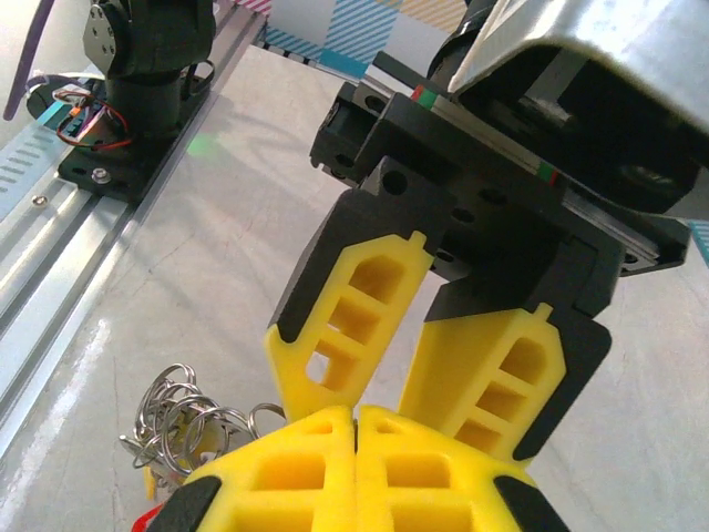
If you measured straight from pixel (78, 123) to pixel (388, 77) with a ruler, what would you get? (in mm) 385 mm.
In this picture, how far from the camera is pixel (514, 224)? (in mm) 109 mm.
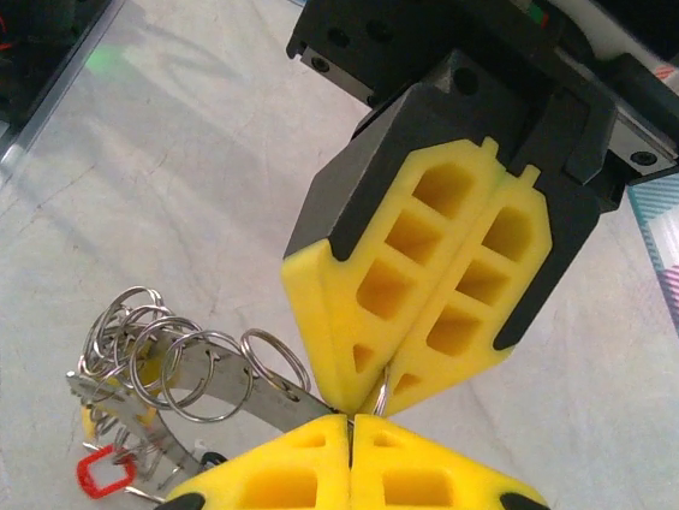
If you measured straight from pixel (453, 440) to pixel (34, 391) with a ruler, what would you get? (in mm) 285 mm.
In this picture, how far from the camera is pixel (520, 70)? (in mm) 98 mm.
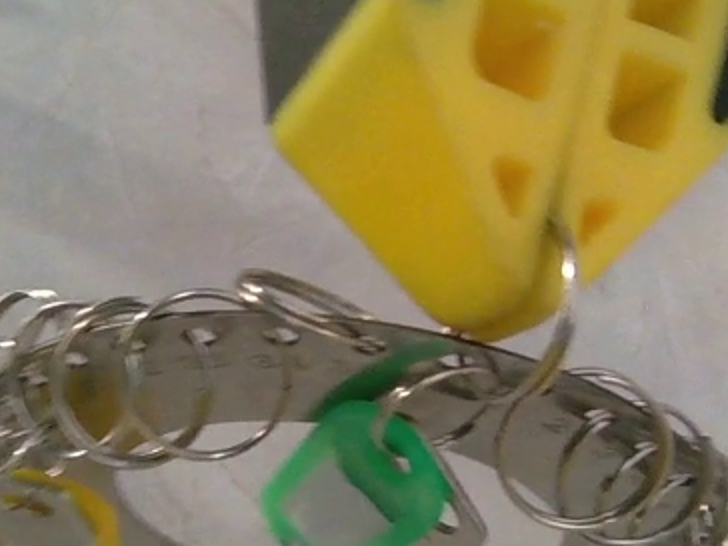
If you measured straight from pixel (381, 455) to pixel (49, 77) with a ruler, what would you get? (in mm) 380 mm.
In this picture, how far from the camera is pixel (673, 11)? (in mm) 99 mm.
